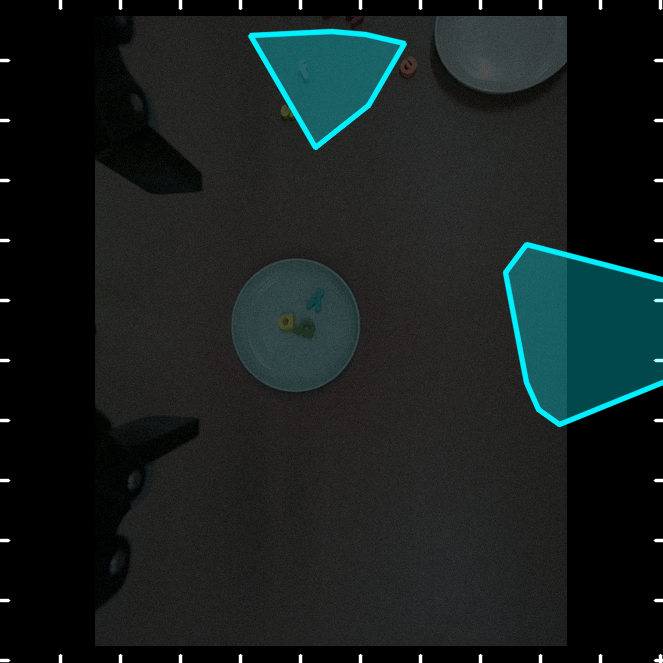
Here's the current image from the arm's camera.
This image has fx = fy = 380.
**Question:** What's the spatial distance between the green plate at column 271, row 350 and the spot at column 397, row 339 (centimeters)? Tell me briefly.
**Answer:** roughly 19.3 cm

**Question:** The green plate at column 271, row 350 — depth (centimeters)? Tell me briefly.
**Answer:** Around 59.1 cm.

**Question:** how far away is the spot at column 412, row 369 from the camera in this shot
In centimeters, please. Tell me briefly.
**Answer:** That's 55.6 cm.

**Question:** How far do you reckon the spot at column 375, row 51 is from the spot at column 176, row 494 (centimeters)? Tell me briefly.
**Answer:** I get 76.8 cm.

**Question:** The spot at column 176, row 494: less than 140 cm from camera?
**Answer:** yes

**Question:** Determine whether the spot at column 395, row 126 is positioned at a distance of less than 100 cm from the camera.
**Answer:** yes

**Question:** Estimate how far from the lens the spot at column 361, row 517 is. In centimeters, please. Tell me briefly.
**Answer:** Somewhere near 56.1 cm.

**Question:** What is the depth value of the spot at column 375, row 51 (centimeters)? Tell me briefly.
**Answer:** The camera is 58.2 cm from the spot at column 375, row 51.

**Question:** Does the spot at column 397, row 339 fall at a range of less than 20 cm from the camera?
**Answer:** no

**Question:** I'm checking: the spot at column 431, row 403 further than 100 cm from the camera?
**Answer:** no

